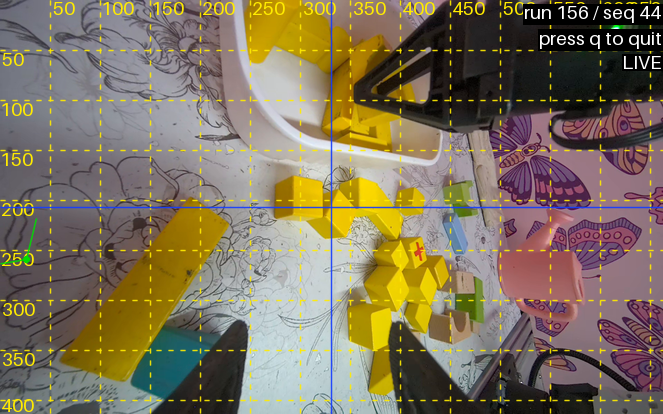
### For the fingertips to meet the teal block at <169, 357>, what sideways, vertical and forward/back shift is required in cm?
left by 8.6 centimeters / down by 4.6 centimeters / forward by 1.9 centimeters

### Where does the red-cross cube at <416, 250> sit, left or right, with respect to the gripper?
right

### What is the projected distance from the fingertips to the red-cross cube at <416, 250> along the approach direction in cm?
~15.5 centimeters

